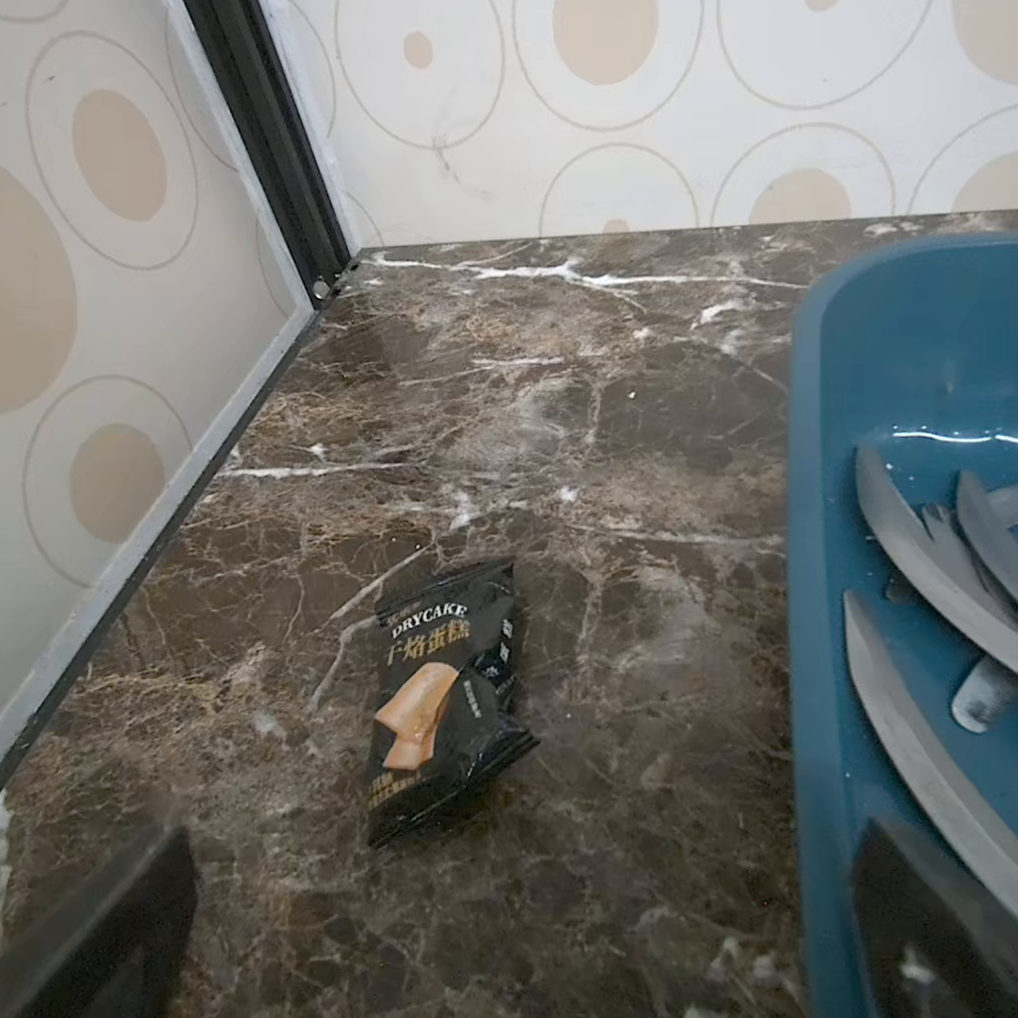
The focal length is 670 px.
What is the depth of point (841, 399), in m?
0.224
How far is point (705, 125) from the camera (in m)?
0.393
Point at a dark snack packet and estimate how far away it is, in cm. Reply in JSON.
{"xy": [448, 738], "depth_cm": 18.4}
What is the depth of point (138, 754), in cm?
22.3
